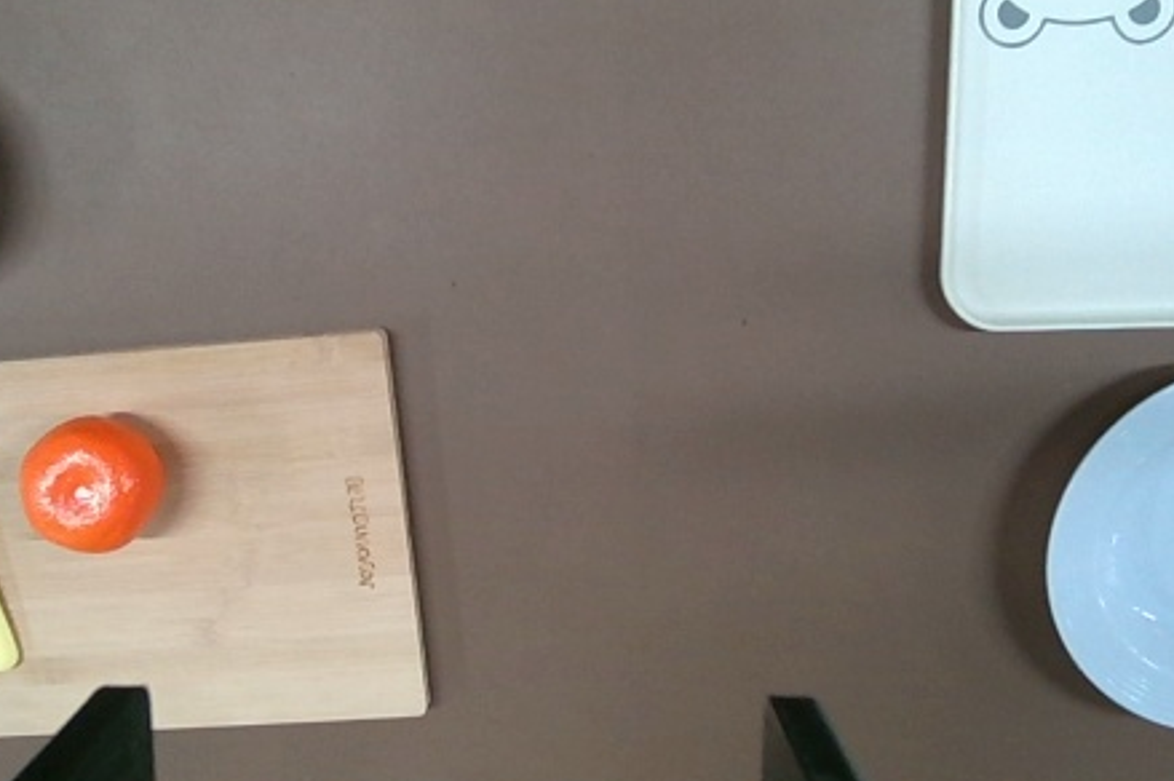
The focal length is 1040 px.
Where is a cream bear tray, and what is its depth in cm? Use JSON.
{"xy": [1161, 161], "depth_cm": 56.5}
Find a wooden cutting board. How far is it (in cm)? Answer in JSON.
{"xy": [263, 605], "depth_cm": 62.7}
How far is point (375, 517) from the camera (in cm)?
61.3
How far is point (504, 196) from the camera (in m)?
0.587
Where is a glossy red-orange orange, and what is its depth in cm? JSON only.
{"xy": [92, 472], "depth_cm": 55.5}
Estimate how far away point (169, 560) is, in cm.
62.4
